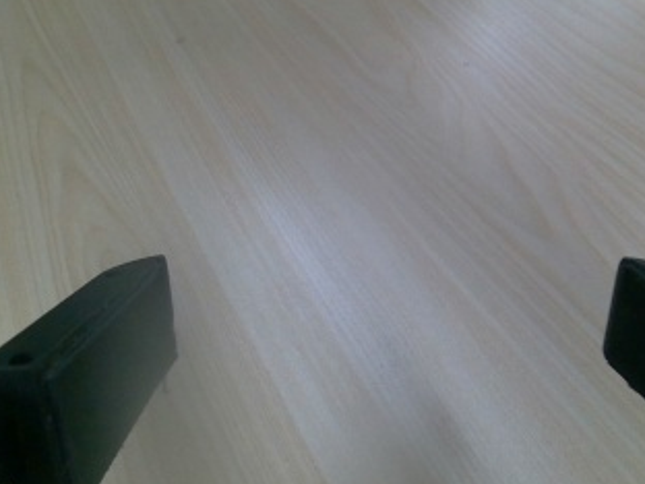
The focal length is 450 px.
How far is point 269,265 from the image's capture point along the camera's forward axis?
0.188 metres

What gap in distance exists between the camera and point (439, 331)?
172 mm

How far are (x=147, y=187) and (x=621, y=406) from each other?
0.697 ft

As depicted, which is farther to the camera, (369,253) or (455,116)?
(455,116)

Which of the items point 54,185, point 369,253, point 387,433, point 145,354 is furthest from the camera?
point 54,185

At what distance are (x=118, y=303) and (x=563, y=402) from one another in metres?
0.154

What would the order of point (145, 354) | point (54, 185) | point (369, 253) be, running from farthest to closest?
point (54, 185) > point (369, 253) > point (145, 354)

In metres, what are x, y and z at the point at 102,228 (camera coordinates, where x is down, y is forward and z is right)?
(-0.006, 0.199, -0.095)

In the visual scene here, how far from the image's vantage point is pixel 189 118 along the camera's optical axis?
0.750 ft

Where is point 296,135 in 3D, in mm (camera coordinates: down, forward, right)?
(-52, 222, -12)

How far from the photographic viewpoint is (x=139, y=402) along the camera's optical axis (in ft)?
0.271

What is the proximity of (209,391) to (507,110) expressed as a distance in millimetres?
194

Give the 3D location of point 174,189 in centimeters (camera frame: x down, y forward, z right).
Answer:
(-2.4, 20.8, -6.7)

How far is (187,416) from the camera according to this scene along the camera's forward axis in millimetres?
160

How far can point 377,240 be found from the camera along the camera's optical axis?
19.2 centimetres

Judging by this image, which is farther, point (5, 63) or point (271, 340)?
point (5, 63)

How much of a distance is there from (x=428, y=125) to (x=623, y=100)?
0.109m

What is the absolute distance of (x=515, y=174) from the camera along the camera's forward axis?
208 mm

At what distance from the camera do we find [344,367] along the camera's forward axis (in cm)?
16.7

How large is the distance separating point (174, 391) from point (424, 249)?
112 millimetres

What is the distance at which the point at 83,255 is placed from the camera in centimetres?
19.3

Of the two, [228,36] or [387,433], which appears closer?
[387,433]

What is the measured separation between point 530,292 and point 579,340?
2.5cm
